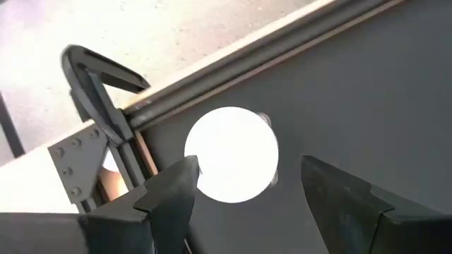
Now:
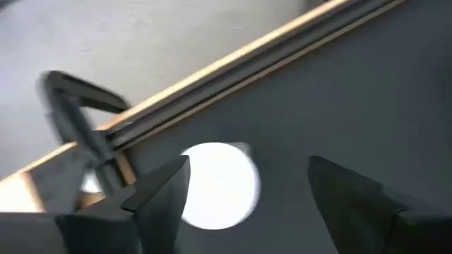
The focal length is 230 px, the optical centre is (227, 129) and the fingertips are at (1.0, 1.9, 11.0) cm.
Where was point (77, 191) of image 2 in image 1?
[97, 169]
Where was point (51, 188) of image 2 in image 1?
[72, 164]
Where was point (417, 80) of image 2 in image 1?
out of view
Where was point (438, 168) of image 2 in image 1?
out of view
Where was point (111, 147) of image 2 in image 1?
[129, 127]
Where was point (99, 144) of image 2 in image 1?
[118, 124]
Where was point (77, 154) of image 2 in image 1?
[98, 131]
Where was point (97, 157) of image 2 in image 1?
[116, 136]
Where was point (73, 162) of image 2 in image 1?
[93, 139]
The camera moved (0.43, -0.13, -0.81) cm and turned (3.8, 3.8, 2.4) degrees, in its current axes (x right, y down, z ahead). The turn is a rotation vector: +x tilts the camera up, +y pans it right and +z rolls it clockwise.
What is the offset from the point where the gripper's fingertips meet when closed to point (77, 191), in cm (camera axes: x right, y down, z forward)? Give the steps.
Match in image 1: (97, 169)
Lens distortion: small
Without the rotation = (97, 169) rotated by (-3.8, -3.8, -2.4) degrees = (76, 193)
Disparity in y = 193 - 191 = 2 px, too small to triangulate
Depth: about 20.5 cm
Right of the camera: about -13.6 cm
Down from the camera: about 5.6 cm
From the fingertips = (right, down, depth) - fingertips = (-13.6, 5.6, 20.5) - (1.0, 1.9, 11.0) = (-14.6, 3.7, 9.5) cm
Between the fingers? no
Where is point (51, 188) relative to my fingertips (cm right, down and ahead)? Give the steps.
Match in image 1: (72, 164)
Lens distortion: small
Without the rotation = (72, 164) rotated by (-3.8, -3.8, -2.4) degrees = (48, 189)
Disparity in x = 48 - 51 = -3 px, too small to triangulate
Depth: about 20.5 cm
Right of the camera: about -15.9 cm
Down from the camera: about 5.3 cm
From the fingertips = (right, down, depth) - fingertips = (-15.9, 5.3, 20.5) - (1.0, 1.9, 11.0) = (-16.9, 3.4, 9.5) cm
Between the fingers? no
